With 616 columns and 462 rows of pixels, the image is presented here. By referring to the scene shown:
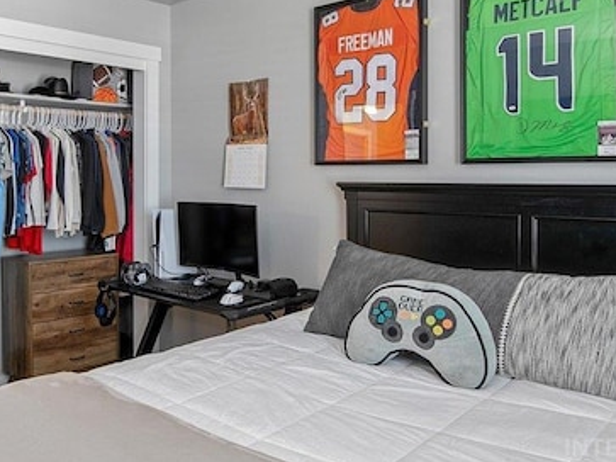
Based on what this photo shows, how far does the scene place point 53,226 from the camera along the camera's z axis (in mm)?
3638

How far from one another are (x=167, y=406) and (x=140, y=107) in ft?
8.72

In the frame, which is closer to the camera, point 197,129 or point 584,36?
point 584,36

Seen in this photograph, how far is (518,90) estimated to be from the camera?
8.31 ft

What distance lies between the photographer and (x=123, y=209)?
3.98 metres

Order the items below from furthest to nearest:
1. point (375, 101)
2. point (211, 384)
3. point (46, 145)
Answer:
point (46, 145), point (375, 101), point (211, 384)

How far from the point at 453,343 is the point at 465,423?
1.02ft

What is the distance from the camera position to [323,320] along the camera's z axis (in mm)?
2253

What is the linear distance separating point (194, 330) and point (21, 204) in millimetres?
1293

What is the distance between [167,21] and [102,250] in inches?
62.1

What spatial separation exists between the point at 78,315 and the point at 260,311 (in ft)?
5.24

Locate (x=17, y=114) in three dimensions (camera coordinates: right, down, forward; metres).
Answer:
(-1.80, -0.72, 3.63)

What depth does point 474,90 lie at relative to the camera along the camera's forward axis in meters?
2.65

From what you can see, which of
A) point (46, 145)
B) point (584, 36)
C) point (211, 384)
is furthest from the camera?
point (46, 145)

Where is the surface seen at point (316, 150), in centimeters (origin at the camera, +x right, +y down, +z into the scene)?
(4, -41, 317)

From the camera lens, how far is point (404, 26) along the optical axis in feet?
9.21

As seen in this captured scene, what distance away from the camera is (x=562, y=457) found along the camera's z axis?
1.34 meters

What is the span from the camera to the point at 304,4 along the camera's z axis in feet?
10.4

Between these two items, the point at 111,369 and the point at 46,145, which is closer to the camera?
the point at 111,369

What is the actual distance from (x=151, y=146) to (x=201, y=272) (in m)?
0.91

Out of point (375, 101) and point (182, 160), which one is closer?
point (375, 101)

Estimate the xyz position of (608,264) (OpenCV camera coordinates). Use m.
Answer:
(1.04, 0.11, 2.34)

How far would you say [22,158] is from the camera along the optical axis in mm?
3487
